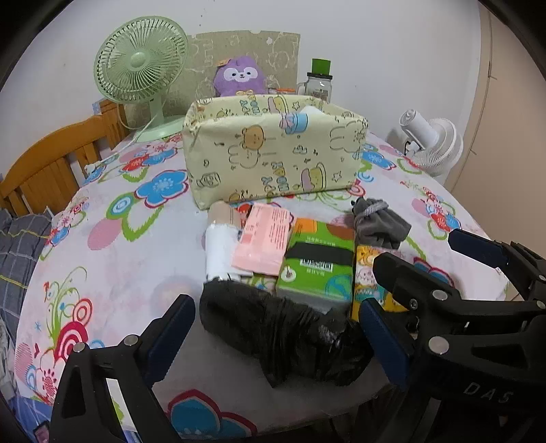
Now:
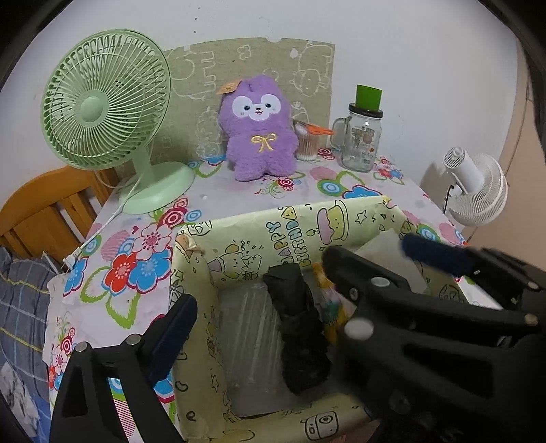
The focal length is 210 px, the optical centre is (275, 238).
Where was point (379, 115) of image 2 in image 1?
[330, 77]
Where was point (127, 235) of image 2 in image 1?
[141, 149]
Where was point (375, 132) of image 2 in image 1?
[328, 91]
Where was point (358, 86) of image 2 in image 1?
[313, 59]
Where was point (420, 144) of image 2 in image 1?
[379, 111]
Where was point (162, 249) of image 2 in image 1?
[170, 149]
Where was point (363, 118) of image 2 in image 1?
[317, 80]
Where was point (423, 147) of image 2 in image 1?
[382, 113]
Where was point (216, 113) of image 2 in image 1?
[211, 81]
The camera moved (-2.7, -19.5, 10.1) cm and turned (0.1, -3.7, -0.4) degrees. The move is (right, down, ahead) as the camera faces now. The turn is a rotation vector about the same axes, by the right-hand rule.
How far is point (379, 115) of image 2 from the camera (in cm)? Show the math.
Same point in image 1: (330, 77)
Lens distortion: too large to triangulate
Depth by eye ≈ 32.4 cm
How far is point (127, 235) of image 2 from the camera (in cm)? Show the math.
Same point in image 1: (141, 149)
Lens distortion: too large to triangulate
Depth by eye ≈ 28.6 cm
